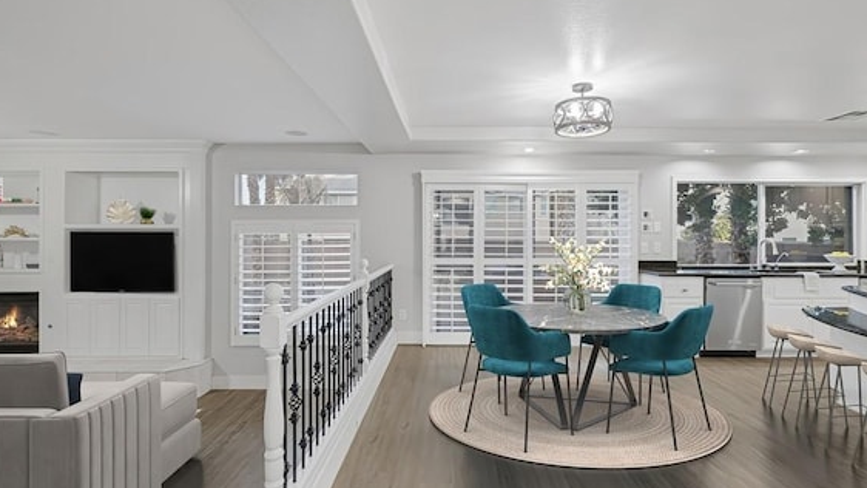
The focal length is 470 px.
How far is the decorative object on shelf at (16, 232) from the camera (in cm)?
535.9
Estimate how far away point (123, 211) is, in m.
5.352
